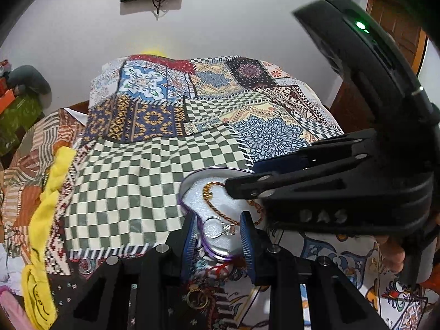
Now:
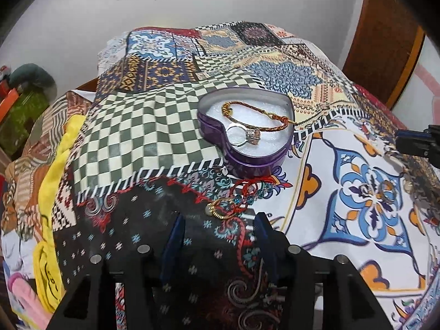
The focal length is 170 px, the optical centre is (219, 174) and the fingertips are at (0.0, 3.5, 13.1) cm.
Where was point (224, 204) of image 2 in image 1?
[199, 283]
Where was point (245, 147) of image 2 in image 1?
[220, 238]
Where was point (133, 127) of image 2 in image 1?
[118, 197]
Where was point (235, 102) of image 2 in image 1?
[217, 182]
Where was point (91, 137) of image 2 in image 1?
[80, 197]
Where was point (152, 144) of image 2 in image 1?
[137, 220]
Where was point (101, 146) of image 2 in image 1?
[90, 210]
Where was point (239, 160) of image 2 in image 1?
[214, 252]
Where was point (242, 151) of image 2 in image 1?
[217, 243]
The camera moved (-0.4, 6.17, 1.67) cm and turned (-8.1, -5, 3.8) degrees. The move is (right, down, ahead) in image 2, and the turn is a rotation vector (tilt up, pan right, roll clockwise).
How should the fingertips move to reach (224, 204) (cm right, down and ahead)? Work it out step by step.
In image 1: (199, 283)
Lens distortion: too large to triangulate
Estimated depth ≈ 14.0 cm
Right of the camera = (x − centre x) × depth / focal length = (224 − 219) × 14.0 / 170 = 0.4 cm
Down from the camera = (y − centre y) × depth / focal length = (204 − 174) × 14.0 / 170 = 2.5 cm
Offset = (right, down, depth) − fingertips = (0.4, 2.5, 14.0) − (0.0, 3.5, 13.1) = (0.4, -1.0, 0.9) cm
Between the fingers? maybe
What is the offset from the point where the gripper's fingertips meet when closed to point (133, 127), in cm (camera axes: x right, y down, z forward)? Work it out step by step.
In image 1: (118, 197)
Lens distortion: too large to triangulate
Estimated depth ≈ 16.8 cm
Right of the camera ≈ -9.7 cm
Down from the camera ≈ -5.2 cm
Offset = (right, down, depth) − fingertips = (-9.7, -5.2, 16.8) − (0.0, 3.5, 13.1) = (-9.7, -8.7, 3.7) cm
Between the fingers? no
